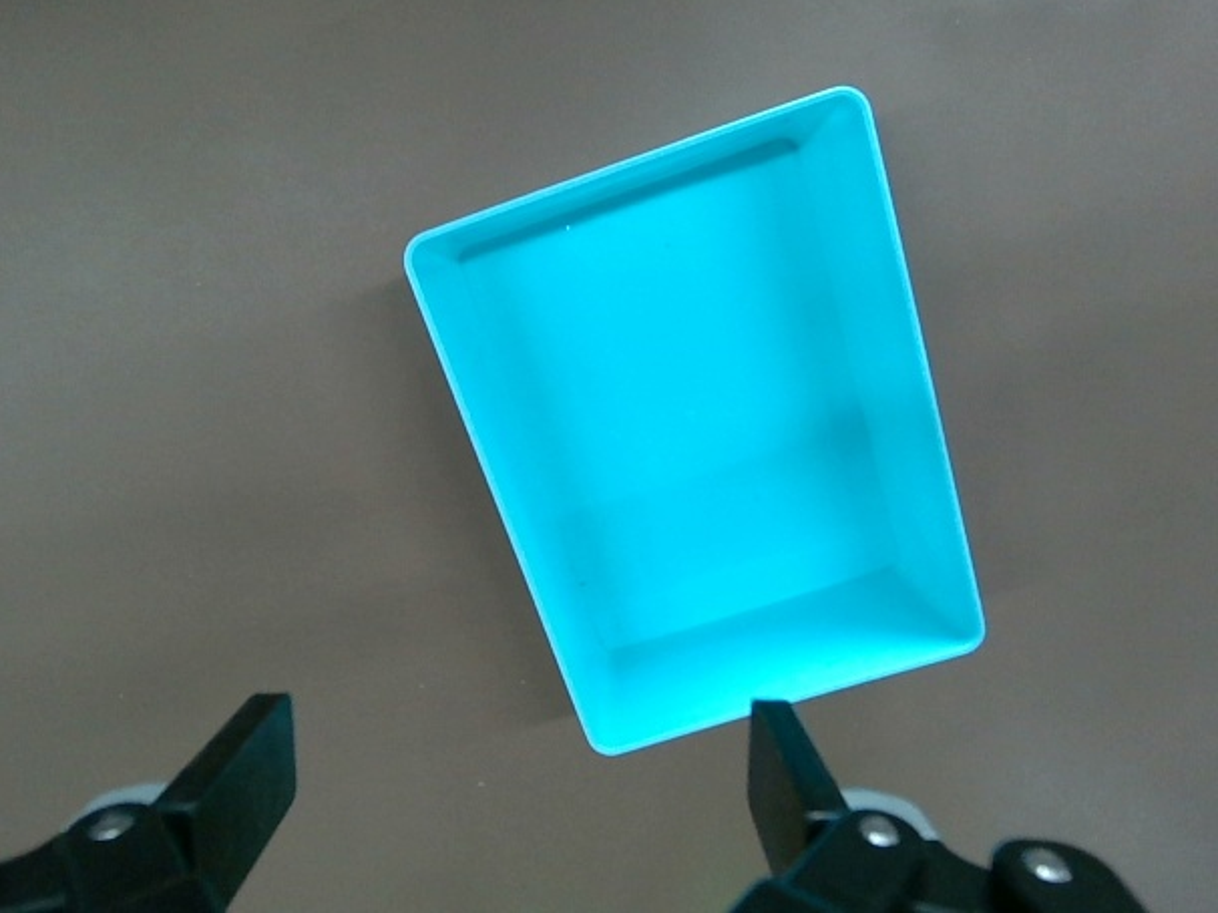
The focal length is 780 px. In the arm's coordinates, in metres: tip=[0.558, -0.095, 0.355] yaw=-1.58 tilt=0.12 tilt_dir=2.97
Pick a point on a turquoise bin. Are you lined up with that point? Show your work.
Turquoise bin: at (533, 531)
Going straight down, the gripper lands at: (567, 399)
Gap right in the picture ~ -0.020 m
Gap up in the picture ~ -0.071 m
Picture right, in the arm's axes = (cos(yaw), sin(yaw)) = (cos(-1.58), sin(-1.58)) = (-0.009, -1.000)
Picture up, in the arm's axes = (-sin(yaw), cos(yaw)) = (1.000, -0.009)
Move = gap right * picture right + gap up * picture up = -0.020 * (-0.009, -1.000) + (-0.071) * (1.000, -0.009) = (-0.071, 0.021) m
Goal = tip + move = (0.558, -0.095) + (-0.071, 0.021) = (0.487, -0.074) m
Length of the move = sqrt((-0.071)**2 + 0.021**2) = 0.074 m
Lined up (within 0.02 m)? 0.074 >= 0.02, so no
